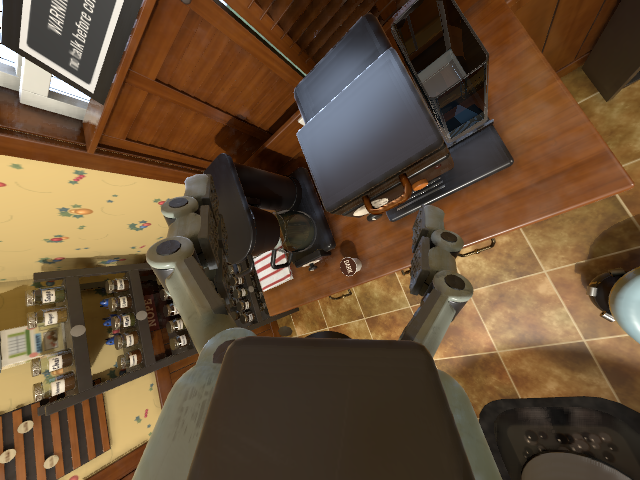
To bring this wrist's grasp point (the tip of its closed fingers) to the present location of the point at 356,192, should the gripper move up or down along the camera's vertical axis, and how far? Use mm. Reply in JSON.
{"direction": "up", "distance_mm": 47}

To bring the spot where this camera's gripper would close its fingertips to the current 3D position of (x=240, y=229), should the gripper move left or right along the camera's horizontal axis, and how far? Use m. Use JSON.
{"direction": "left", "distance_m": 0.165}

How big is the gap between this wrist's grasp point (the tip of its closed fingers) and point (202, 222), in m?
0.07

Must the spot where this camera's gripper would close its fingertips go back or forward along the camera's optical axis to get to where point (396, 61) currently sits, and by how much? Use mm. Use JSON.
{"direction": "forward", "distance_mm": 136}

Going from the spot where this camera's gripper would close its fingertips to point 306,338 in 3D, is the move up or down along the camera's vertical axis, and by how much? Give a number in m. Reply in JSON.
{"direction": "down", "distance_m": 0.032}

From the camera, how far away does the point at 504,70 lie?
0.46 meters

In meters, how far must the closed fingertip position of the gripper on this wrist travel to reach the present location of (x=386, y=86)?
0.24

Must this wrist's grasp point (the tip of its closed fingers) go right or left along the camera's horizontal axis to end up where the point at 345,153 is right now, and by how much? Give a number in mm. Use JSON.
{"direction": "right", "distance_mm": 35}

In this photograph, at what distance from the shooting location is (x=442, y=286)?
9.3cm

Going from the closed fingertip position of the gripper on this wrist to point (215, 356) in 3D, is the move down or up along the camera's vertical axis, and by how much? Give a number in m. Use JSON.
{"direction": "down", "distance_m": 0.044}

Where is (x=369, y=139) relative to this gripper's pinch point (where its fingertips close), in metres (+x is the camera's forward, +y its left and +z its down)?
(0.157, -0.063, -0.111)

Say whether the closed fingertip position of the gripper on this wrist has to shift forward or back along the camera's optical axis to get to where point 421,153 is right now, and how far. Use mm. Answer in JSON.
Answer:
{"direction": "forward", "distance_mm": 124}

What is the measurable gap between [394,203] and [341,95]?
6.53 inches

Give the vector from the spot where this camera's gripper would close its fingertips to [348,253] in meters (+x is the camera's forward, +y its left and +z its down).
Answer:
(0.525, -0.081, 0.055)

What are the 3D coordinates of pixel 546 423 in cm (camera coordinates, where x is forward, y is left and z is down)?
(106.9, -102.3, 82.9)

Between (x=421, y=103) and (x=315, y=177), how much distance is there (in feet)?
0.53

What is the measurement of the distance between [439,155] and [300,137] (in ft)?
0.66

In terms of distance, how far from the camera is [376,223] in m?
0.62

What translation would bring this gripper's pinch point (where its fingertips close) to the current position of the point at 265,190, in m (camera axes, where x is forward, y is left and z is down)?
(0.446, 0.136, -0.107)

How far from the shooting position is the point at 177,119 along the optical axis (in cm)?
59.7
